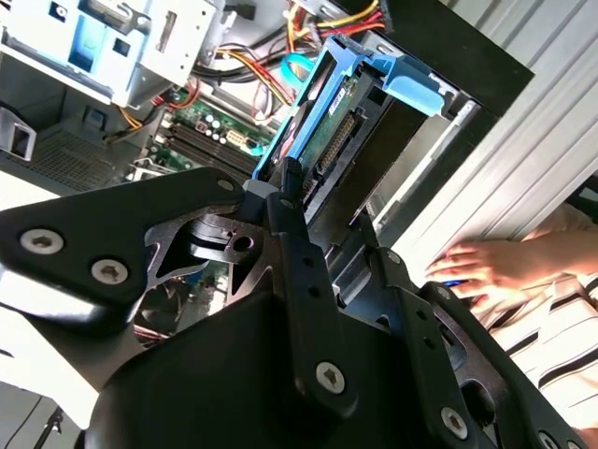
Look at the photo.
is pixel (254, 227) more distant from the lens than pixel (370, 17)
no
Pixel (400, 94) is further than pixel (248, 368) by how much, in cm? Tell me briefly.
Pixel (400, 94) sits 5.3 cm further back.
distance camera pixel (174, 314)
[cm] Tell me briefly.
Somewhere near 45.1 cm.
